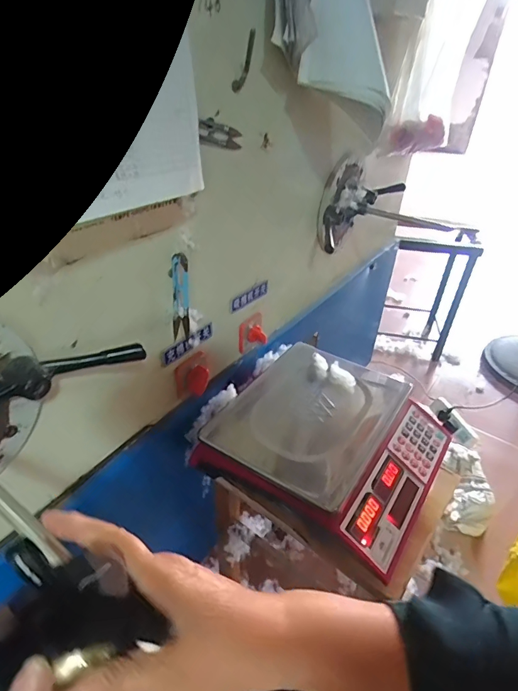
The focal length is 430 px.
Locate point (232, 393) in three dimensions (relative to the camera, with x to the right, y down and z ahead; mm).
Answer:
(-42, 76, 676)

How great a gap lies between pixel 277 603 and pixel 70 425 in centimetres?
32.8

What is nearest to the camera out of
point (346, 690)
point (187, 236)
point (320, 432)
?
point (346, 690)

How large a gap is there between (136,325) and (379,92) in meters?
0.420

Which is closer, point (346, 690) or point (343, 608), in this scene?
point (346, 690)

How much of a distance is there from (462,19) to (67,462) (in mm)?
1003

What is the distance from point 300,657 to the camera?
23.9 cm

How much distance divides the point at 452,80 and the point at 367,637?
3.400ft

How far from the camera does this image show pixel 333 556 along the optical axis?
57.8 cm

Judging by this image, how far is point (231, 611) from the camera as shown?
0.796 ft

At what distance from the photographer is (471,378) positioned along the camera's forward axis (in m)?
1.592

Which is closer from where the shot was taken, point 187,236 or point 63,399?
point 63,399

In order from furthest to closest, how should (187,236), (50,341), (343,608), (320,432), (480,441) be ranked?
(480,441), (320,432), (187,236), (50,341), (343,608)

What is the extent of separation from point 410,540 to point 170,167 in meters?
0.573

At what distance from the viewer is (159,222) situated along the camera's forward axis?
488 mm

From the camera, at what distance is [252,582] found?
0.971 metres

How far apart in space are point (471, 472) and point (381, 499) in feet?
2.274

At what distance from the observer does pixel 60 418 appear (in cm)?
47.0

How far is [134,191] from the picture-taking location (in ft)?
1.231

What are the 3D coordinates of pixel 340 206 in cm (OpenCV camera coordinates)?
(14.9, -25.4, 78.1)

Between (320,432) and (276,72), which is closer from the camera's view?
(276,72)

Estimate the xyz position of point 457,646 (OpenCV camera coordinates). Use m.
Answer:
(0.117, 0.177, 0.251)

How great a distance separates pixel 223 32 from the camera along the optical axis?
18.08 inches
